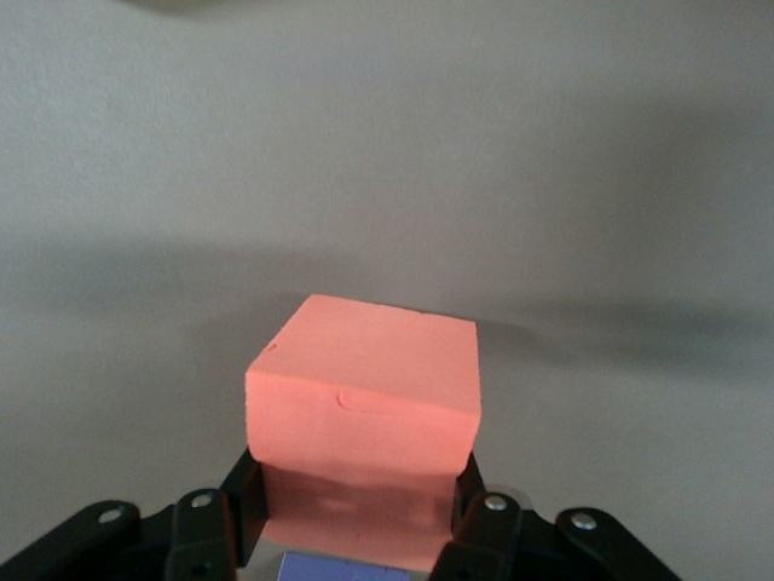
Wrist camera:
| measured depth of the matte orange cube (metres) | 0.111 |
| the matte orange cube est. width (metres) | 0.056 |
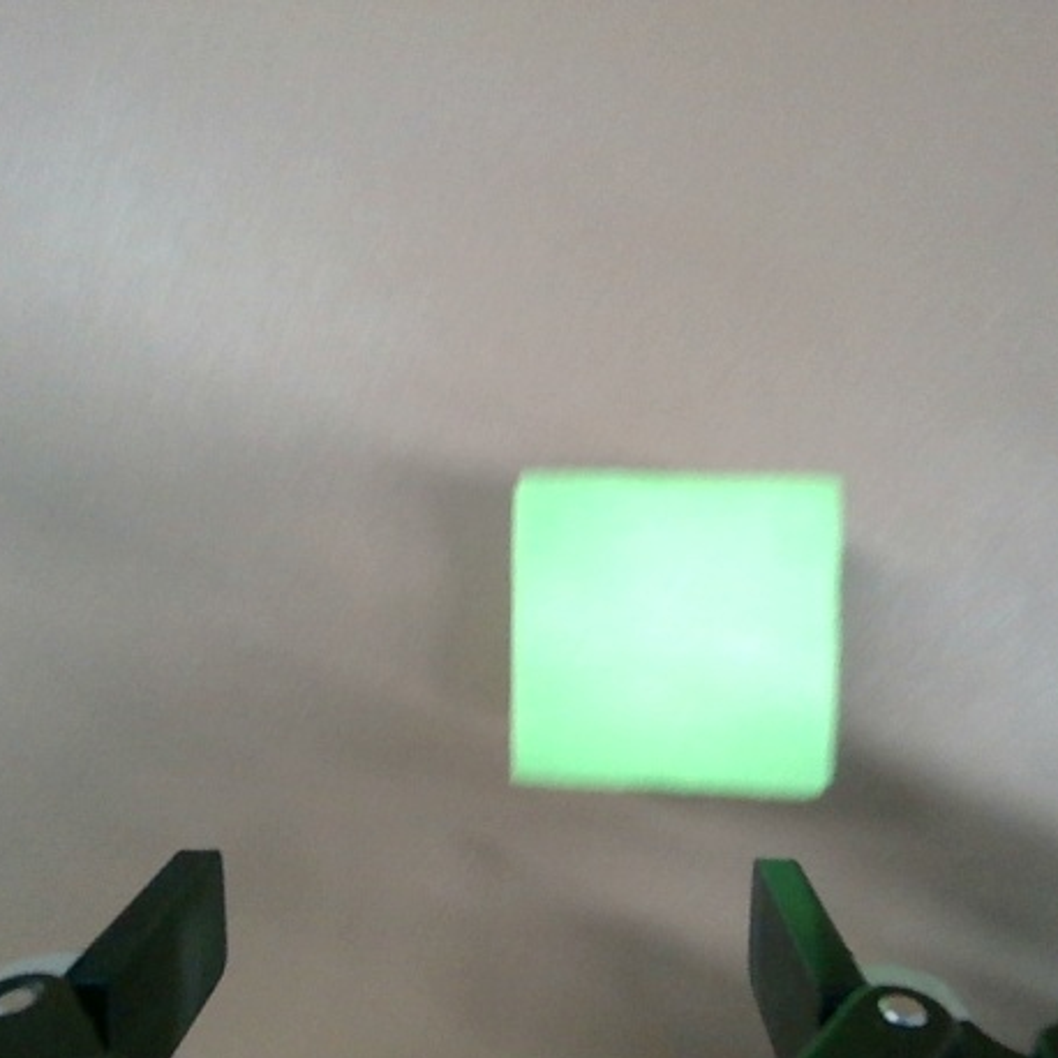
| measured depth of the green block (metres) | 0.166 |
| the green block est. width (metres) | 0.060 |
